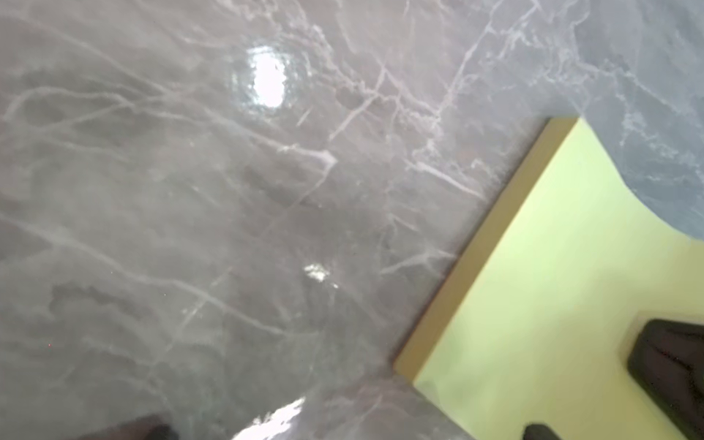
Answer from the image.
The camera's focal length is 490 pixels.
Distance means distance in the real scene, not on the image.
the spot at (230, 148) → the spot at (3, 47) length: 4 centimetres.
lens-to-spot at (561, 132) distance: 13 centimetres.
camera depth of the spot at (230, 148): 10 centimetres.
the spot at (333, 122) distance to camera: 11 centimetres.
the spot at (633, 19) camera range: 14 centimetres.
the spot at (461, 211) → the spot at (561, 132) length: 3 centimetres.
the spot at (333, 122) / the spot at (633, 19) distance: 10 centimetres.
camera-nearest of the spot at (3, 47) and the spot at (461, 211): The spot at (3, 47).
